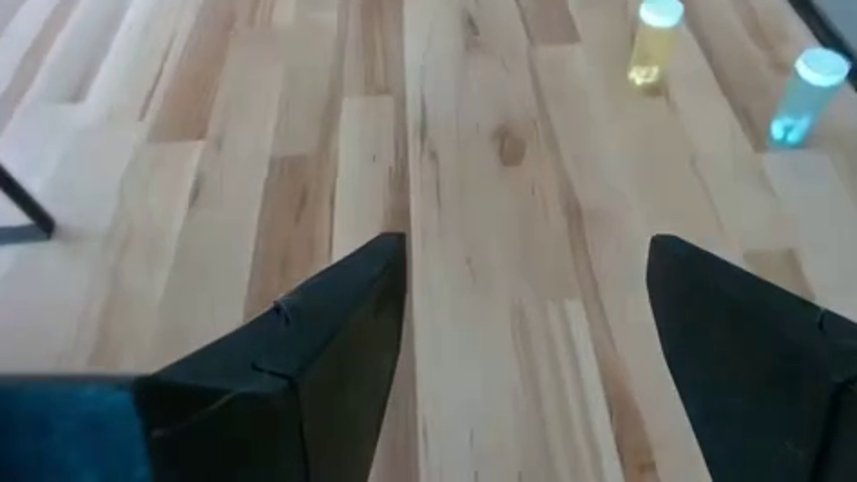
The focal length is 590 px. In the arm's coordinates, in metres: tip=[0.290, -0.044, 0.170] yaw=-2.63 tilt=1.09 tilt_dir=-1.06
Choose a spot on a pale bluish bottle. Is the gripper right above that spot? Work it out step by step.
Pale bluish bottle: at (821, 67)
Where the gripper would land: below the picture
Gap right in the picture: about 0.184 m
Gap up in the picture: about 0.210 m
Picture right, in the arm's axes = (cos(yaw), sin(yaw)) = (cos(-2.63), sin(-2.63)) = (-0.872, -0.490)
Picture up, in the arm's axes = (-sin(yaw), cos(yaw)) = (0.490, -0.872)
Move = gap right * picture right + gap up * picture up = 0.184 * (-0.872, -0.490) + 0.210 * (0.490, -0.872) = (-0.058, -0.273) m
Target = tip + move = (0.290, -0.044) + (-0.058, -0.273) = (0.232, -0.317) m
Length of the move = sqrt((-0.058)^2 + (-0.273)^2) = 0.279 m
Lined up (within 0.02 m)? 0.279 >= 0.02, so no
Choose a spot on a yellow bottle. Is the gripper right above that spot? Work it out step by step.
Yellow bottle: at (660, 9)
Where the gripper would land: below the picture
Gap right in the picture: about 0.099 m
Gap up in the picture: about 0.263 m
Picture right, in the arm's axes = (cos(yaw), sin(yaw)) = (cos(-2.63), sin(-2.63)) = (-0.872, -0.490)
Picture up, in the arm's axes = (-sin(yaw), cos(yaw)) = (0.490, -0.872)
Move = gap right * picture right + gap up * picture up = 0.099 * (-0.872, -0.490) + 0.263 * (0.490, -0.872) = (0.043, -0.278) m
Target = tip + move = (0.290, -0.044) + (0.043, -0.278) = (0.333, -0.322) m
Length of the move = sqrt(0.043^2 + (-0.278)^2) = 0.281 m
Lined up (within 0.02 m)? 0.281 >= 0.02, so no
